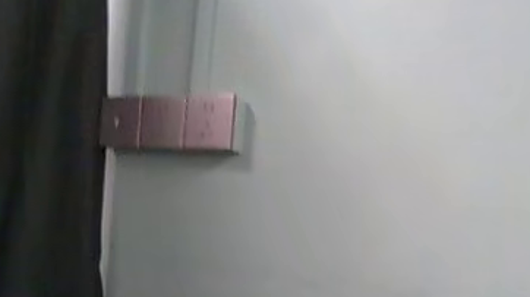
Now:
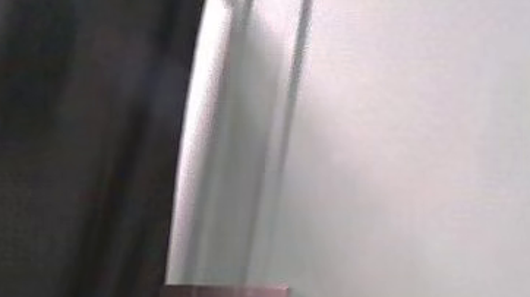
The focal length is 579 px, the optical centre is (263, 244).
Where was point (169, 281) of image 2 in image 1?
[110, 94]
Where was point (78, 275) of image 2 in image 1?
[20, 89]
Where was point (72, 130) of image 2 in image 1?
out of view
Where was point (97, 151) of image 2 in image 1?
out of view
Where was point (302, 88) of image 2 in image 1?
out of view
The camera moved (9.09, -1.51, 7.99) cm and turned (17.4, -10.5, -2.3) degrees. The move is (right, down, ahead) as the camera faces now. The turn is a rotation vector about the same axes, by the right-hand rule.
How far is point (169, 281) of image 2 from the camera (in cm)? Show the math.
Same point in image 1: (110, 94)
Lens distortion: small
Without the rotation = (110, 94) rotated by (-17.4, 10.5, 2.3) degrees = (225, 272)
Parallax in x = 225 − 169 = 56 px
Pixels from centre = 225 − 263 = -38 px
Depth = (focal length × move right − pixels from centre × move ahead) / parallax = (579 × 9.09 − (-38) × 7.99) / 56 = (5263.11 − (-303.62)) / 56 = 5566.73 / 56 = 99.4 cm
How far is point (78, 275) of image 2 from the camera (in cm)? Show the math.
Same point in image 1: (20, 89)
Lens distortion: small
Without the rotation = (20, 89) rotated by (-17.4, 10.5, 2.3) degrees = (146, 266)
Parallax in x = 146 − 78 = 68 px
Pixels from centre = 146 − 263 = -117 px
Depth = (focal length × move right − pixels from centre × move ahead) / parallax = (579 × 9.09 − (-117) × 7.99) / 68 = (5263.11 − (-934.83)) / 68 = 6197.94 / 68 = 91.1 cm
